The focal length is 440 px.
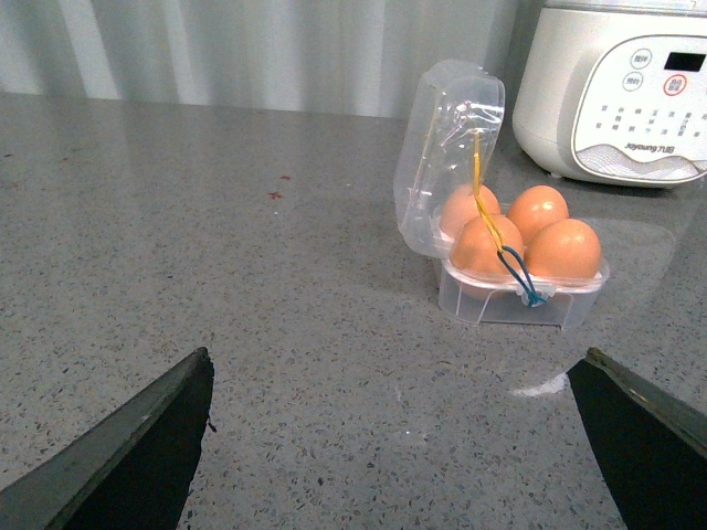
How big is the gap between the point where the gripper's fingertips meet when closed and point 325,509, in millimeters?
100

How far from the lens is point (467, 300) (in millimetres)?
262

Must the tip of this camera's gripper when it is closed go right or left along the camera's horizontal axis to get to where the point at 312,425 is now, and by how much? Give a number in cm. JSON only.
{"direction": "left", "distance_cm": 2.7}

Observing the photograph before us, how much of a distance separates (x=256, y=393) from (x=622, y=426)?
0.167m

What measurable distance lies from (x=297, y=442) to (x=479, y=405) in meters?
0.090

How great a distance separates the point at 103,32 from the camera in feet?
2.232

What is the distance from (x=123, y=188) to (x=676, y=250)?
503 mm

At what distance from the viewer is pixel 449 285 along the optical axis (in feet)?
0.870

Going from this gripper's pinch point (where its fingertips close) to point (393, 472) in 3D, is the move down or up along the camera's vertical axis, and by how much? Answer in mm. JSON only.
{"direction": "down", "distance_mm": 63}

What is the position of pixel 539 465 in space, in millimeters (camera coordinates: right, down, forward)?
(81, 84, 190)

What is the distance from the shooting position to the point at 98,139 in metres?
0.542

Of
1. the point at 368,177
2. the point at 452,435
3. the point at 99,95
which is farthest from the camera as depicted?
the point at 99,95

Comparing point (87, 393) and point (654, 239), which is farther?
point (654, 239)

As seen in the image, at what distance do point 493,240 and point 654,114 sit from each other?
295mm

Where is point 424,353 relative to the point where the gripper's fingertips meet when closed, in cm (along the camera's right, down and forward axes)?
(3.1, 2.4, 14.4)

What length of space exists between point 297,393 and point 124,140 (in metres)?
0.471

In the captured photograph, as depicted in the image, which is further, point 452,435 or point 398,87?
point 398,87

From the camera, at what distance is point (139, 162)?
48.1cm

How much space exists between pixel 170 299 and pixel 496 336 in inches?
7.90

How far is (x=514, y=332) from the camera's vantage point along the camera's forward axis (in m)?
0.265

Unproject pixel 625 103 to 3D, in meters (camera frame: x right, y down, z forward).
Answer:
(0.259, -0.160, 0.414)

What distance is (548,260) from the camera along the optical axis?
253 millimetres

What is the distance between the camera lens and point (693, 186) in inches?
20.20

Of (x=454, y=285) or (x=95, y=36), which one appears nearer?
(x=454, y=285)

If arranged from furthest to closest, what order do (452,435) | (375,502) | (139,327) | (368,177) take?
(368,177) > (139,327) > (452,435) > (375,502)

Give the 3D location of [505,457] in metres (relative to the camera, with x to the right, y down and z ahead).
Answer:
(0.067, 0.082, 0.193)

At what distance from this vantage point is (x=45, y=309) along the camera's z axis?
0.855ft
